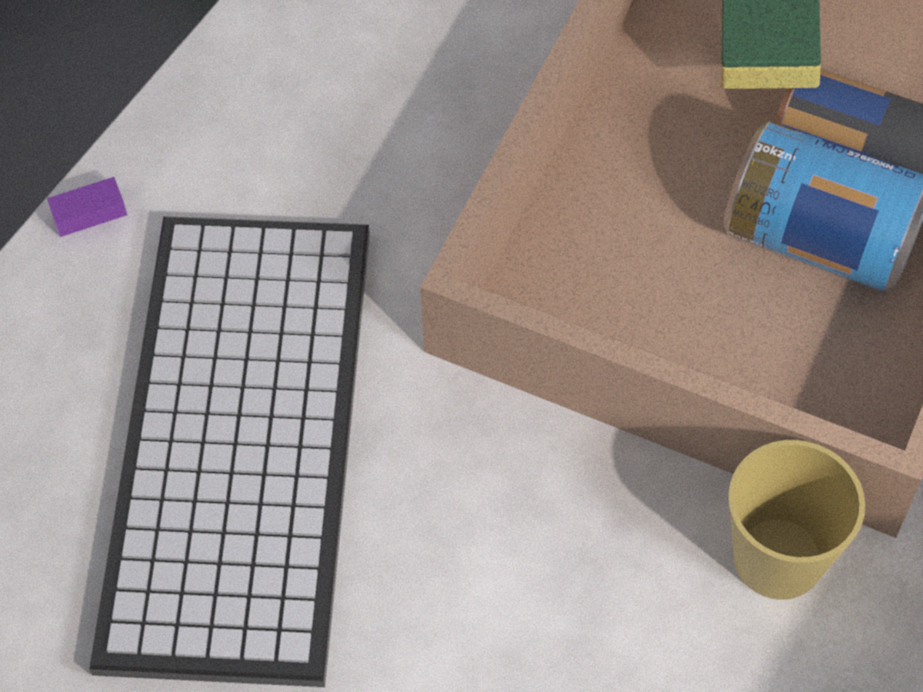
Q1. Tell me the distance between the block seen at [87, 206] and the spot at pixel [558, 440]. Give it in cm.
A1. 33.4 cm.

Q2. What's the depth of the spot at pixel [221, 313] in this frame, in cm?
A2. 117.6 cm.

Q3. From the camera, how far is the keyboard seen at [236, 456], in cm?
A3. 112.4 cm.

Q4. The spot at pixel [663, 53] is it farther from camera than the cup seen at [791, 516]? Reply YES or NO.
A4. YES.

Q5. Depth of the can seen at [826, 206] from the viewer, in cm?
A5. 114.2 cm.

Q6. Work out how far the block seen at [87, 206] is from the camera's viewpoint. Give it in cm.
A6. 121.5 cm.

